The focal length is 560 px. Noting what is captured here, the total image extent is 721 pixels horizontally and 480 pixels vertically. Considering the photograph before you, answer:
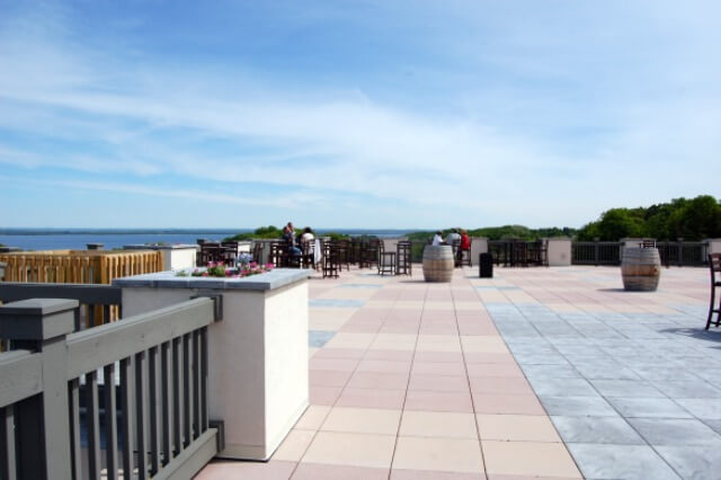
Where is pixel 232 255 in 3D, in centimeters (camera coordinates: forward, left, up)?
(1750, 398, -47)

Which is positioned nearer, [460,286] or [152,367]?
[152,367]

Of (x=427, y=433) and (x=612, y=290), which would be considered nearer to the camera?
(x=427, y=433)

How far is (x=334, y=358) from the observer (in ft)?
21.7

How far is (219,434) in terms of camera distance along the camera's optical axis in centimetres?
366

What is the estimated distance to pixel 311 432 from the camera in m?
4.24

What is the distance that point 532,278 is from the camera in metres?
17.9

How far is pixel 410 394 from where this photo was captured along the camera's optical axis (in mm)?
5184

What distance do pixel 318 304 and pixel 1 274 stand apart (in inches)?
216

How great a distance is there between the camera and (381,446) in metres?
3.96

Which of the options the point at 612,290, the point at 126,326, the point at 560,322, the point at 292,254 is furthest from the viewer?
the point at 292,254

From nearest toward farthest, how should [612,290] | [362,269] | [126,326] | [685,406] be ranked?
[126,326] → [685,406] → [612,290] → [362,269]

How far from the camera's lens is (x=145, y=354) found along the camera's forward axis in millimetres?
2877

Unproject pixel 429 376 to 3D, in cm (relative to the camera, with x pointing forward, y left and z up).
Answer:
(584, -72, -142)

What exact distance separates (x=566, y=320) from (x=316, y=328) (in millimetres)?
4189

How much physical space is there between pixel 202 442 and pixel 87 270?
25.7 feet

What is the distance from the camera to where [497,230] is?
37.0 m

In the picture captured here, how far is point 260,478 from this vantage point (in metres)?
3.45

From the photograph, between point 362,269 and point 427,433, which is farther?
point 362,269

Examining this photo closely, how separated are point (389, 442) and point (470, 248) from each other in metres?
20.0

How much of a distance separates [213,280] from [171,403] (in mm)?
850

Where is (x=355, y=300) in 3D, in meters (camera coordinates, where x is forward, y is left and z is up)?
(12.16, 0.11, -1.30)

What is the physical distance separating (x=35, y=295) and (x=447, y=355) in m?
4.48
